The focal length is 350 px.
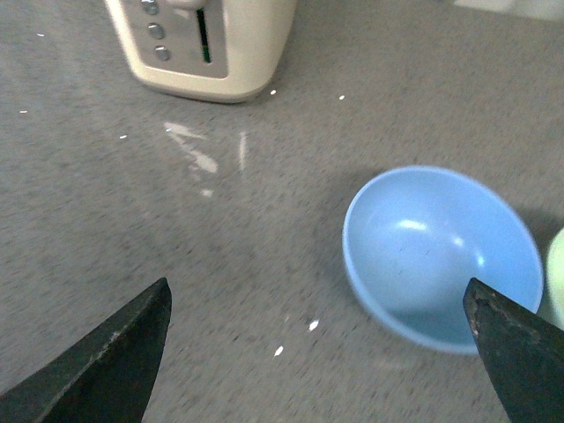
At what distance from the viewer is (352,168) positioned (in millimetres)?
342

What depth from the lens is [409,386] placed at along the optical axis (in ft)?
0.80

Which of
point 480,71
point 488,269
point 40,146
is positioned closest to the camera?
point 488,269

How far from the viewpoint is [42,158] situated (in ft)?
1.12

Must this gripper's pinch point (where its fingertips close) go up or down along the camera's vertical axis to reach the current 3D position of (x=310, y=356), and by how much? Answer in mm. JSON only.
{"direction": "down", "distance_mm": 79}

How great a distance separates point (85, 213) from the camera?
30.9 cm

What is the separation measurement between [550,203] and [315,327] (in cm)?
25.4

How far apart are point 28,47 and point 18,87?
0.08 m

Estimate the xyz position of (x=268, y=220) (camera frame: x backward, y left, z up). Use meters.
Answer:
(-0.309, 0.012, -0.004)

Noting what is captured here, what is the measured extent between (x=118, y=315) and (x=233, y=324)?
0.621 ft

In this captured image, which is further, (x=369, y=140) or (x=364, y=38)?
(x=364, y=38)

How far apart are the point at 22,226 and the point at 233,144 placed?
0.659ft

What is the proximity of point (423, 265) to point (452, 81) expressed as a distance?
263mm

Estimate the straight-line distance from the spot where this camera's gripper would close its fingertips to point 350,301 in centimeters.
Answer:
18.2

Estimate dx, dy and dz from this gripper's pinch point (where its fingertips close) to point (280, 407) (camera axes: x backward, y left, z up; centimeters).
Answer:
(-13.3, 1.0, -10.7)

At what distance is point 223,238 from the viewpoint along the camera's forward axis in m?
0.30

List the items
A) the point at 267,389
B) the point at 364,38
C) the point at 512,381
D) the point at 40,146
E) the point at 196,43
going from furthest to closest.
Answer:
1. the point at 364,38
2. the point at 40,146
3. the point at 196,43
4. the point at 267,389
5. the point at 512,381

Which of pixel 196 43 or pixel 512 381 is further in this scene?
pixel 196 43

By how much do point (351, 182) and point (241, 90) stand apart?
0.14m

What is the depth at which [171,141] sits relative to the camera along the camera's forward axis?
1.170 feet

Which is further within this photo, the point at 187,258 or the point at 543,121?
the point at 543,121

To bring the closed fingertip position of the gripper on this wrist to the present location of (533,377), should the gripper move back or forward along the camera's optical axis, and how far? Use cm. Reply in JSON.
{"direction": "back", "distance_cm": 2.5}

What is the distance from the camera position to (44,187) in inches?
12.76

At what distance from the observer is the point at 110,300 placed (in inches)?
10.59

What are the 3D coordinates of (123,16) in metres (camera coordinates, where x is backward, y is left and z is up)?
(-0.302, 0.137, 0.174)

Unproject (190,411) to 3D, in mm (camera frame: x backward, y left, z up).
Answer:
(-232, 61, -129)

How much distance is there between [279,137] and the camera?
1.189ft
